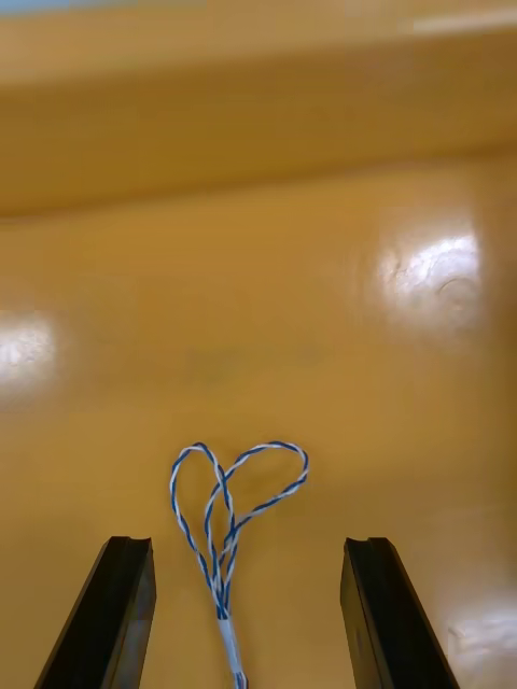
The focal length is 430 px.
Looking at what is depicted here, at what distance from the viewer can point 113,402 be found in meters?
0.155

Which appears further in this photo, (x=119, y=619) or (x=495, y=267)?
(x=495, y=267)

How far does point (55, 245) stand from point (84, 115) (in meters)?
0.062

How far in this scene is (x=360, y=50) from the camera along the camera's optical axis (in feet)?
0.321

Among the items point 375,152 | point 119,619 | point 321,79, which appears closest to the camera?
point 119,619

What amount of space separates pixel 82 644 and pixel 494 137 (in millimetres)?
193

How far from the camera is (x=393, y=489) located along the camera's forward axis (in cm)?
16.1

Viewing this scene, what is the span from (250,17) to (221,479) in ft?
0.449

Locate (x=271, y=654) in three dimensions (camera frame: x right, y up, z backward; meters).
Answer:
(0.008, -0.116, -0.157)

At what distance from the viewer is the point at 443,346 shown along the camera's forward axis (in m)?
0.163

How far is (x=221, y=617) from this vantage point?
155 millimetres

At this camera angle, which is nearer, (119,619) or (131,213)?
(119,619)

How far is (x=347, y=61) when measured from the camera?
101 millimetres

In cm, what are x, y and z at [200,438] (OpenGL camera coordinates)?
(-1.8, -3.5, -15.6)

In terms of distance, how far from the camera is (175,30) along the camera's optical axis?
0.090m

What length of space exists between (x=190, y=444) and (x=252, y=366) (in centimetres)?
3.7

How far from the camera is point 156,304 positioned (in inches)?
6.14
